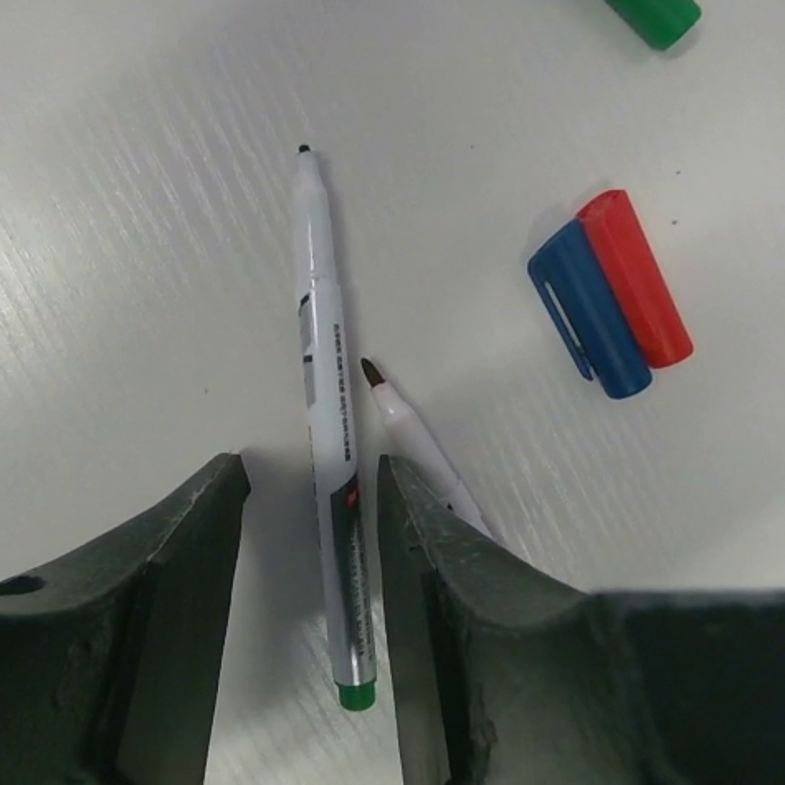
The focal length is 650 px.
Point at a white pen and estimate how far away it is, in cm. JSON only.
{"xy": [331, 428], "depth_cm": 14.9}
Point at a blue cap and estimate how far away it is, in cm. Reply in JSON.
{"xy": [566, 273], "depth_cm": 14.3}
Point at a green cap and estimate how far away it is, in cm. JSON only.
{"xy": [661, 17], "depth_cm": 13.9}
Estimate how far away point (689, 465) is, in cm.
15.9
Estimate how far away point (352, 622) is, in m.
0.152
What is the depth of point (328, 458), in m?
0.150
